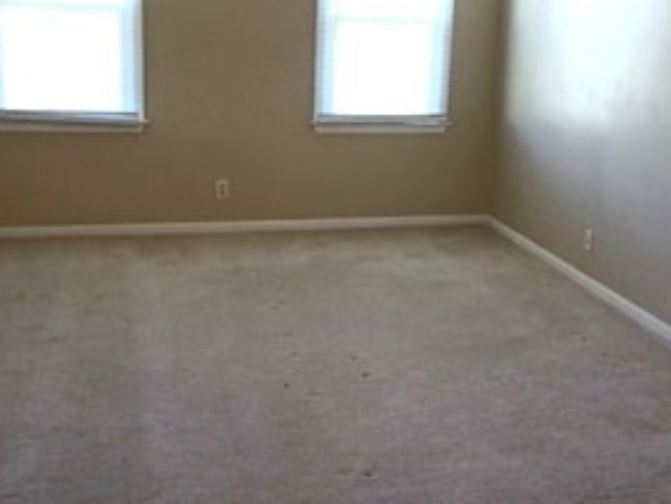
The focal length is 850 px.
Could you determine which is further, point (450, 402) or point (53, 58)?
point (53, 58)

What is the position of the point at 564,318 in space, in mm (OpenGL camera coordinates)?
(1142, -324, -4161)

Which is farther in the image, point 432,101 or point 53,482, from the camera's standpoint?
point 432,101

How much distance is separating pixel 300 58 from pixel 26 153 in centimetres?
172

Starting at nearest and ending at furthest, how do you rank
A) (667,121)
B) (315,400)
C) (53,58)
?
(315,400)
(667,121)
(53,58)

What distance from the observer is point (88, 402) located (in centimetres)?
322

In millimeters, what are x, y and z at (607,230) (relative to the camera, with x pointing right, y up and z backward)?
(1442, 114, -4401)

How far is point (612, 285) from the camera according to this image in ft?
14.3

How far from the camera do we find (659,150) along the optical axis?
3.90 metres

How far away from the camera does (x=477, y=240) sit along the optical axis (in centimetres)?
552

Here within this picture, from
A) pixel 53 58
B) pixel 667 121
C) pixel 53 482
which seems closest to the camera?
pixel 53 482

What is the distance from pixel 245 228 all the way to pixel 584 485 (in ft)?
10.8

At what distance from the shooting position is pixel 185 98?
5.25 m

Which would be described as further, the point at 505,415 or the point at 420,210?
the point at 420,210

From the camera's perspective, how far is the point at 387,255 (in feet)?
16.8

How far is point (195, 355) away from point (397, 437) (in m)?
1.05

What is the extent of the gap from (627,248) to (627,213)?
0.18 m

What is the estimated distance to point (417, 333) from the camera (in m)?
3.92

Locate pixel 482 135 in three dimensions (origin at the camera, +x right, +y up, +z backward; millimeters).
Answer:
(1016, 799, -5739)

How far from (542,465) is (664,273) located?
153 cm

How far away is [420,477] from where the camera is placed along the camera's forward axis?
2738mm

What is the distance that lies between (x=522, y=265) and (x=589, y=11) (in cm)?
151

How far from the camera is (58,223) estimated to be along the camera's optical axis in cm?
531
